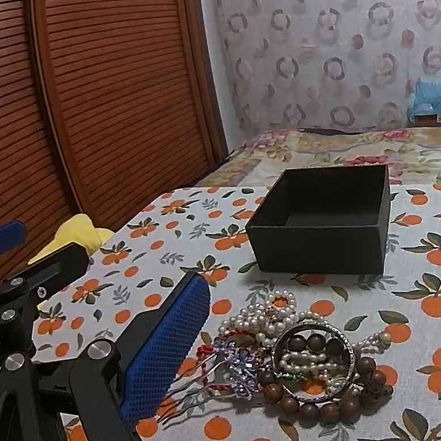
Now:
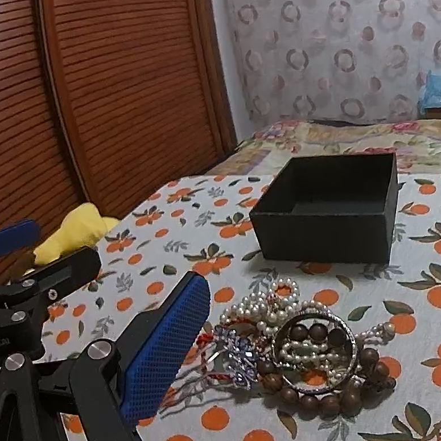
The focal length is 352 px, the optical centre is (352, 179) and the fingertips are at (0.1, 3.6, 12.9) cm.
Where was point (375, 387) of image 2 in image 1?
[373, 395]
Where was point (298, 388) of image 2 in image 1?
[298, 397]
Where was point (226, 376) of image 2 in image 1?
[227, 387]
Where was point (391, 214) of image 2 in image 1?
[384, 225]
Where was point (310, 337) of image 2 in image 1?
[308, 347]
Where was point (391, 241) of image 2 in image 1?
[385, 252]
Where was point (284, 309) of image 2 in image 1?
[282, 321]
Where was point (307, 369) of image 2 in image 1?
[306, 378]
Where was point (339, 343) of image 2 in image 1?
[337, 352]
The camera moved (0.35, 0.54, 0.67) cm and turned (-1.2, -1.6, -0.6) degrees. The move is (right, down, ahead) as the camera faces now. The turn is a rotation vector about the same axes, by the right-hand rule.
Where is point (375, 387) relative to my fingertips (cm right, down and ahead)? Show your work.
Same point in image 1: (373, 395)
Lens distortion: too large to triangulate
Depth ~ 19.7 cm
Right of the camera ~ 1.5 cm
Down from the camera ~ 13.4 cm
Offset = (right, down, depth) - fingertips = (1.5, 13.4, 19.7) - (0.1, 3.6, 12.9) = (1.4, 9.8, 6.8) cm
If I closed now, would that point be between the fingertips? no
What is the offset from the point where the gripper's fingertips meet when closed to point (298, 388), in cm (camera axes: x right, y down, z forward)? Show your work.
Same point in image 1: (298, 397)
Lens distortion: too large to triangulate
Depth ~ 19.7 cm
Right of the camera ~ -3.5 cm
Down from the camera ~ 13.6 cm
Offset = (right, down, depth) - fingertips = (-3.5, 13.6, 19.7) - (0.1, 3.6, 12.9) = (-3.6, 10.0, 6.8) cm
If I closed now, would that point be between the fingertips? no
